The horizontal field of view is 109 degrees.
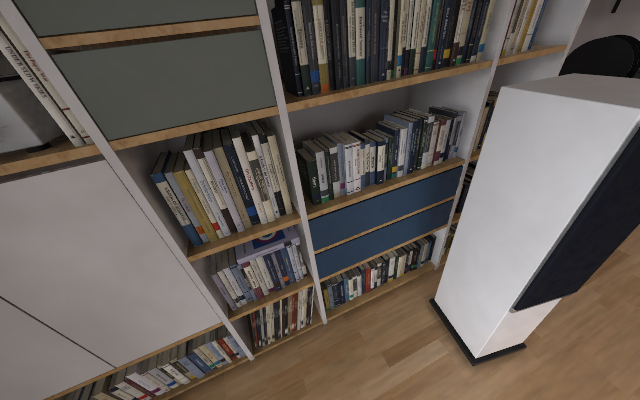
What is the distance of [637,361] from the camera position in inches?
38.03

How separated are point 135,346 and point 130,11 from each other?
99.1cm

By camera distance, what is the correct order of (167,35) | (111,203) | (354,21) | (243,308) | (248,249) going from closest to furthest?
(167,35) < (111,203) < (354,21) < (248,249) < (243,308)

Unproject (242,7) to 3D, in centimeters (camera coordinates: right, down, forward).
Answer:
(-15.8, -39.3, 46.5)

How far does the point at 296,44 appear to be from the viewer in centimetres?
57.5

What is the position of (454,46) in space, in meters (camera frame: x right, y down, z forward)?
(0.437, -0.498, 0.739)

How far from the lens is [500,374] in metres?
0.98

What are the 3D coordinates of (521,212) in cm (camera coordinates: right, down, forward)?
(57.3, 3.6, 64.8)

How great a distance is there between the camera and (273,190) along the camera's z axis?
761mm

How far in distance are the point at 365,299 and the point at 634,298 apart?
4.465 feet

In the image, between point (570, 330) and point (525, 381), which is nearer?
point (525, 381)

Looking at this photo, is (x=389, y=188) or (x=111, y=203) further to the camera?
(x=389, y=188)

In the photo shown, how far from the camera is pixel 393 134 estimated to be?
33.21 inches

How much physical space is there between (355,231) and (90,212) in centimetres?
81.3

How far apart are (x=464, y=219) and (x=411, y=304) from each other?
648mm

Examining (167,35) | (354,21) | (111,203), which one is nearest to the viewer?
(167,35)

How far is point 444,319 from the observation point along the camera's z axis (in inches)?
45.46

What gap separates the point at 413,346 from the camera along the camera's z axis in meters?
1.10

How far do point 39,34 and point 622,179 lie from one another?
43.82 inches

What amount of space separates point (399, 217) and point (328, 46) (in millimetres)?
725

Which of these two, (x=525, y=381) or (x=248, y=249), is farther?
(x=525, y=381)

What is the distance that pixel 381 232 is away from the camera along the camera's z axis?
1026 mm

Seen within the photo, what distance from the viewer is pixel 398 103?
3.857 ft
